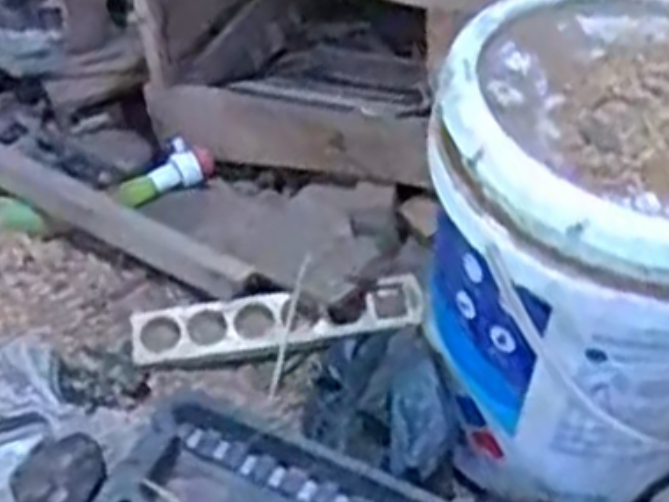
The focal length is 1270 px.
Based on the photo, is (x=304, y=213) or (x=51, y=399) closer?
(x=51, y=399)

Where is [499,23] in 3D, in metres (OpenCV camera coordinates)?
(0.125, -0.172, 0.962)

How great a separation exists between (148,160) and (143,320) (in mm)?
272

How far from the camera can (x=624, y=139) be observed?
88.2 cm

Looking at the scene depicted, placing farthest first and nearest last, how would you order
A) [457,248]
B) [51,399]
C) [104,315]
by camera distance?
[104,315]
[51,399]
[457,248]

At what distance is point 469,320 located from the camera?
3.157 ft

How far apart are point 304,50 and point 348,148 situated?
11.15 inches

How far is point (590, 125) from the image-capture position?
0.90 metres

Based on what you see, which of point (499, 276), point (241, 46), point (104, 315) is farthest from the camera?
point (241, 46)

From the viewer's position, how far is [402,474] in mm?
1008

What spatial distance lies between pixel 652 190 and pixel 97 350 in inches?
21.96

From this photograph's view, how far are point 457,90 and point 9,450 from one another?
0.43 m

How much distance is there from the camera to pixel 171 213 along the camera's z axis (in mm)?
1359

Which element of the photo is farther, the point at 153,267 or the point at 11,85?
the point at 11,85

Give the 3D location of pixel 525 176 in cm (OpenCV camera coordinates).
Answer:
(12.5, -4.9, 83.2)

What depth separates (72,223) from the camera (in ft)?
4.39

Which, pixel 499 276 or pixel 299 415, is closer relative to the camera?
pixel 499 276

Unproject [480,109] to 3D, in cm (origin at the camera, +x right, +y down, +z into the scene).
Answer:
(9.8, -9.5, 85.7)

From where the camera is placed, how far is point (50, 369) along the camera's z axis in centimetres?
113.0

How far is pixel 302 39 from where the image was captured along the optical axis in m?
1.54

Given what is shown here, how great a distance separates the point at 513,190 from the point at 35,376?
49.5 centimetres

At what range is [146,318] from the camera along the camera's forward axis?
121.5 cm

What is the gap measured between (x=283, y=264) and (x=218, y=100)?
0.732 ft
